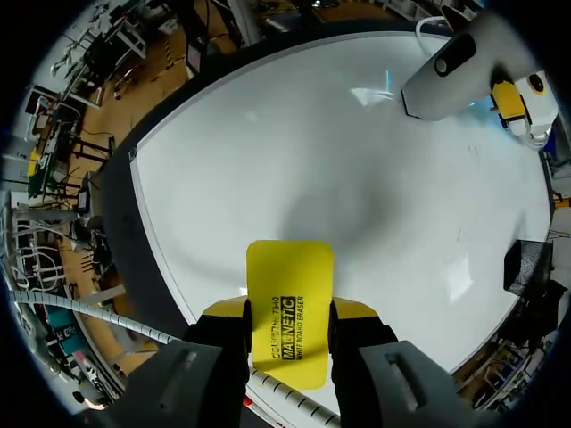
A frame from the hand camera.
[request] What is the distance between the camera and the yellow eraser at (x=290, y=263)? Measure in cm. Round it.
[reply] 10 centimeters
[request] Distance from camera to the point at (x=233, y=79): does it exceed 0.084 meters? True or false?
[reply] True
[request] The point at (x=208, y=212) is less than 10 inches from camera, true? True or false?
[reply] True
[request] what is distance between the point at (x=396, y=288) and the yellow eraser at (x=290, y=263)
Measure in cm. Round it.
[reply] 14 centimeters
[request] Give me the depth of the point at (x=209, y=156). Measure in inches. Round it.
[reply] 7 inches
